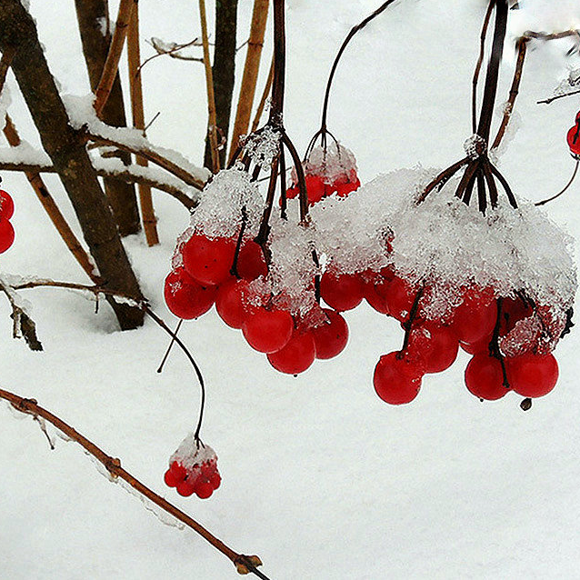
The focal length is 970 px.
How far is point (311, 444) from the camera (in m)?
0.33
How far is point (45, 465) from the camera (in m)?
0.33
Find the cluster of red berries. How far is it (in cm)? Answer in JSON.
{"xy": [468, 328], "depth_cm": 17.0}
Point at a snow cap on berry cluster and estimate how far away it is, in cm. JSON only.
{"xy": [448, 242], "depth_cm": 16.4}
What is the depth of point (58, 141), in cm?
34.4
